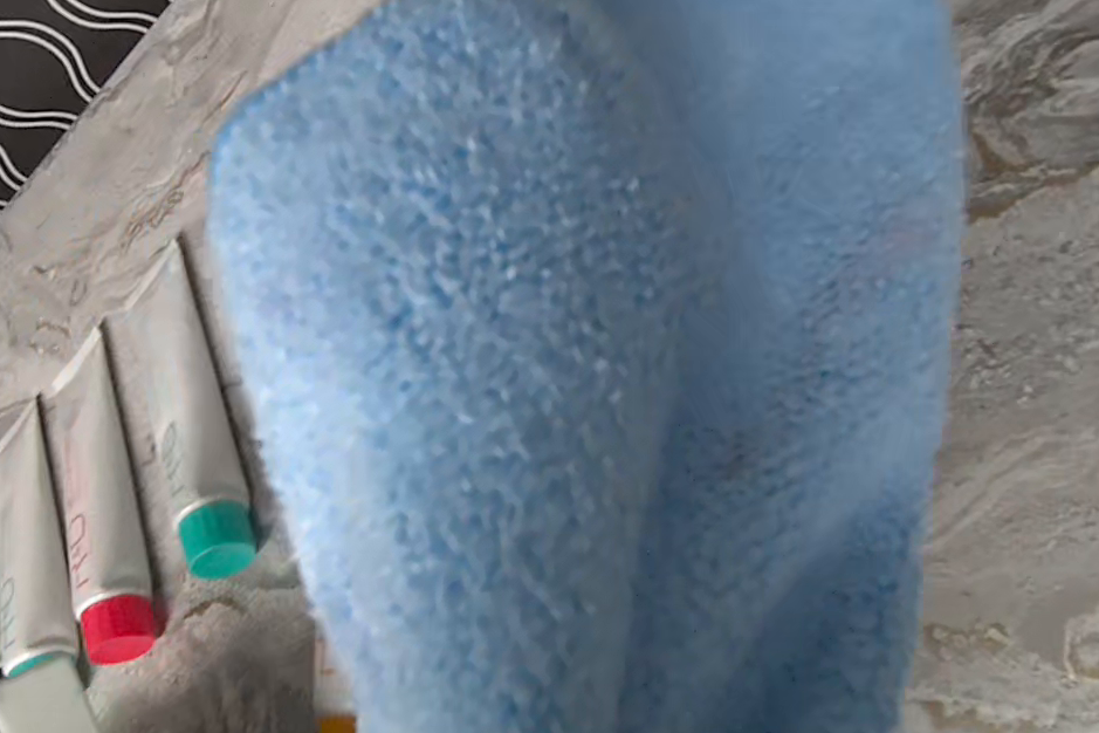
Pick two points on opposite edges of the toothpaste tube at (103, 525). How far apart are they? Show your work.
Actual size ~ 16.6 cm
Edge pixels: (81, 346), (120, 661)
Apparent size = sqrt((120 - 81)**2 + (661 - 346)**2) = 317 px
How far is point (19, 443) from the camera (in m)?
0.438
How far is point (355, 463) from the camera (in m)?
0.086
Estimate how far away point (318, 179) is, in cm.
8.6
